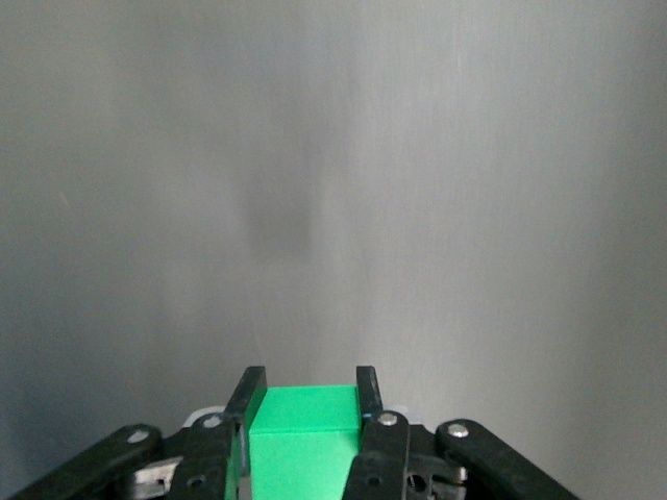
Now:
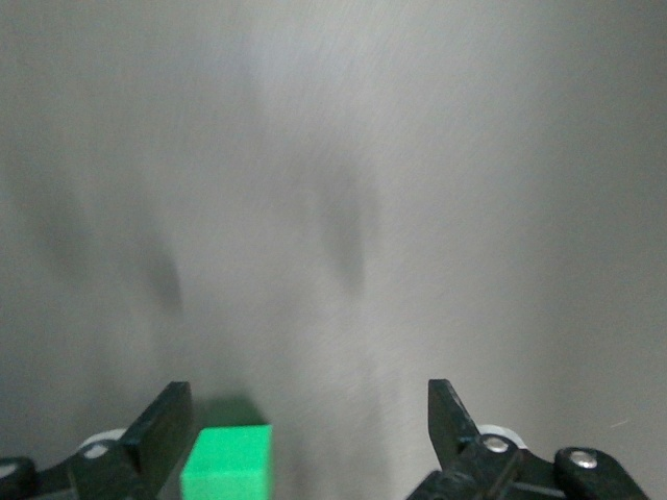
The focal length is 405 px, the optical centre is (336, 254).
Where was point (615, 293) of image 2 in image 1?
[639, 424]
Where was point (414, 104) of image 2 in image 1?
[499, 269]
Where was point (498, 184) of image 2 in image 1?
[555, 333]
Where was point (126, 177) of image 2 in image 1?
[283, 297]
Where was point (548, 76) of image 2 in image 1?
[609, 258]
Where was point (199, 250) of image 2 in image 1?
[325, 351]
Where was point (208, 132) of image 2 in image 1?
[345, 273]
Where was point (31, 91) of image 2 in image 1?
[231, 234]
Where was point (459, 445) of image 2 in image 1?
on the gripper
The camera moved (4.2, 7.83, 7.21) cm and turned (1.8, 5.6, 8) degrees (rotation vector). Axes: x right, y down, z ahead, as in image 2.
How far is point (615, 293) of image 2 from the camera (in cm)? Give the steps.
Match in image 1: (639, 424)
Lens distortion: small
Without the rotation = (639, 424) rotated by (-1.8, -5.6, -8) degrees = (604, 388)
Parallax in y = 388 − 293 = 95 px
Pixels from centre = 388 − 254 = 134 px
Depth = (focal length × move down − pixels from centre × move ahead) ÷ parallax = (405 × 7.83 − 134 × 7.21) ÷ 95 = (3171.15 − 966.14) ÷ 95 = 2205.01 ÷ 95 = 23.2 cm
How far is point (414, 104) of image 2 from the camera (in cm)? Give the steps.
Match in image 1: (499, 269)
Lens distortion: small
Without the rotation = (499, 269) rotated by (-1.8, -5.6, -8) degrees = (456, 262)
Parallax in y = 262 − 104 = 158 px
Pixels from centre = 262 − 254 = 8 px
Depth = (focal length × move down − pixels from centre × move ahead) ÷ parallax = (405 × 7.83 − 8 × 7.21) ÷ 158 = (3171.15 − 57.68) ÷ 158 = 3113.47 ÷ 158 = 19.7 cm
